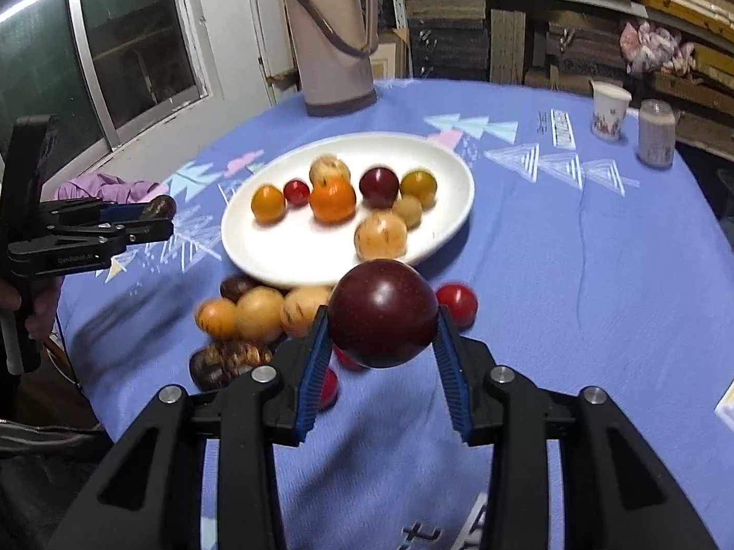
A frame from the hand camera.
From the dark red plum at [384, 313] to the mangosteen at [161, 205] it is 22cm.
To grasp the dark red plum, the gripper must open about 4cm.
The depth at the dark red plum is 10cm.
